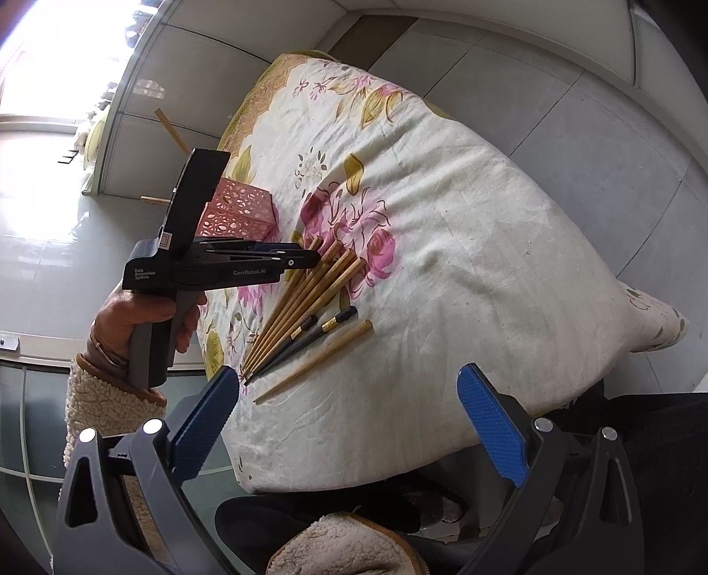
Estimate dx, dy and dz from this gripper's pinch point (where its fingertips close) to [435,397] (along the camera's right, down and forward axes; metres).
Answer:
(0.060, 0.038, 0.047)

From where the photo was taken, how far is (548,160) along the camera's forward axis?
0.361m

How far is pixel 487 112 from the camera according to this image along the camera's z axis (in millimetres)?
440

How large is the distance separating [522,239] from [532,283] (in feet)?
0.092

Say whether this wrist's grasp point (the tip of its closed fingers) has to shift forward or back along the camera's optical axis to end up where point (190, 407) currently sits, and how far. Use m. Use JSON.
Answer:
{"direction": "back", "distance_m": 0.051}

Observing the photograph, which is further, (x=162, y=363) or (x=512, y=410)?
(x=162, y=363)

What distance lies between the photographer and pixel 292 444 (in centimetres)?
28.8

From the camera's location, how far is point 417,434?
18.1 cm

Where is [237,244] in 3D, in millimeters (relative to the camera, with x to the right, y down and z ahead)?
(-111, -48, 255)

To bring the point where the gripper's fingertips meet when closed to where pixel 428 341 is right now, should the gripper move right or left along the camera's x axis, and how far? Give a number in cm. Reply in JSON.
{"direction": "right", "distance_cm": 5.5}

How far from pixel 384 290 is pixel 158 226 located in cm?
118.9

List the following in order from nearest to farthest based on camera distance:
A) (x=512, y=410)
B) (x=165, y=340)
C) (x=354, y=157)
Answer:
(x=512, y=410) < (x=165, y=340) < (x=354, y=157)

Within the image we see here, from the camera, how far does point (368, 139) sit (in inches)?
9.45

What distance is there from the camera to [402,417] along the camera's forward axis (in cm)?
19.3

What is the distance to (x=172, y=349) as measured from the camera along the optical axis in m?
0.201

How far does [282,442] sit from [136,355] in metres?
0.212

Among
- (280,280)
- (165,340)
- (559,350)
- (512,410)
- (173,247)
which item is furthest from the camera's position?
(280,280)

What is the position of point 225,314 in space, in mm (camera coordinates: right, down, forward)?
(-220, 39, 452)

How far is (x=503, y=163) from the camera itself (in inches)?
5.96

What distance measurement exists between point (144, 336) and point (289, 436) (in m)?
0.206

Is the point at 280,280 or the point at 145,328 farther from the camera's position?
the point at 280,280

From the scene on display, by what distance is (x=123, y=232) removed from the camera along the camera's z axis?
0.816m

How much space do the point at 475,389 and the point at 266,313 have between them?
0.981 ft

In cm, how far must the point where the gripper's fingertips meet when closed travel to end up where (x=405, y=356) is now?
8.1

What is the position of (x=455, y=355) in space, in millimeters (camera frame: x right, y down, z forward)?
(71, 42, 169)

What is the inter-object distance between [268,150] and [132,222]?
936 millimetres
